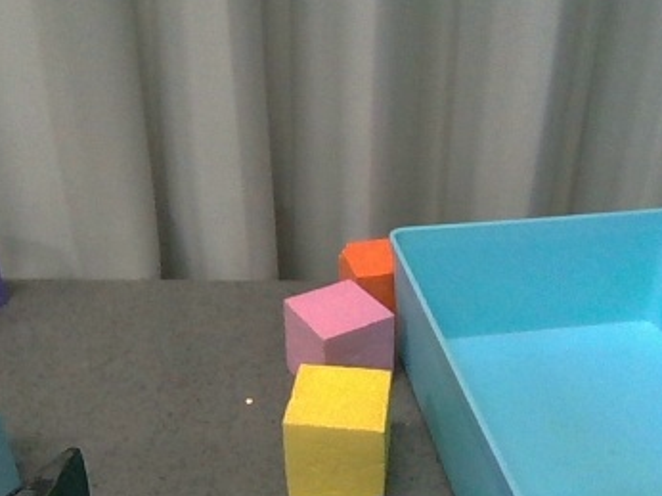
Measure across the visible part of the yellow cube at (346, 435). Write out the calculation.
True size ≈ 6.1 cm
Edges: (283, 432), (388, 438)
Apparent size = √((388 − 283)² + (438 − 432)²) = 105 px
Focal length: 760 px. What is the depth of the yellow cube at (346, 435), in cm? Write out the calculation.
Depth = focal length × true size ÷ apparent size = 760 × 6.1 ÷ 105 = 44.2 cm
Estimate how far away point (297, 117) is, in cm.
68.4
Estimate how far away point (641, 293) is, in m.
0.624
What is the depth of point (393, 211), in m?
0.709
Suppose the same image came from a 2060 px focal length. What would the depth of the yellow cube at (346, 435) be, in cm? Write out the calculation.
Depth = focal length × true size ÷ apparent size = 2060 × 6.1 ÷ 105 = 119.7 cm
